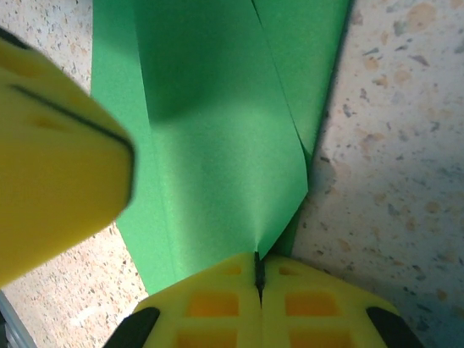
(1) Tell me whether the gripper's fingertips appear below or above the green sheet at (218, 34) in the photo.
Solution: Below.
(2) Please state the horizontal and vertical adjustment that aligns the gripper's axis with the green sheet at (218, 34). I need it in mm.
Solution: Left: 11 mm, up: 61 mm.
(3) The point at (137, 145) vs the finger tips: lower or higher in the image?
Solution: Higher.
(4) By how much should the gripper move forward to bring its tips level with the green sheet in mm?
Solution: 17 mm.
